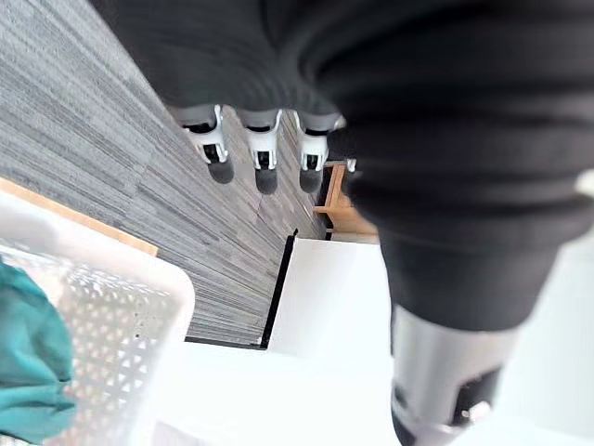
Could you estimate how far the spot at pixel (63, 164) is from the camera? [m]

approximately 0.578 meters

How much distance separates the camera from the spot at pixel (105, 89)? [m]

approximately 0.637 meters

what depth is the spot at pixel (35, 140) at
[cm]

approximately 53.0 centimeters

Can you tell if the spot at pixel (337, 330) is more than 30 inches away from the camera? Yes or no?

yes

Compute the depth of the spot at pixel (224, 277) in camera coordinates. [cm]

approximately 107.8 centimeters

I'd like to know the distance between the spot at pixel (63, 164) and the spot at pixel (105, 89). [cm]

approximately 20.1 centimeters

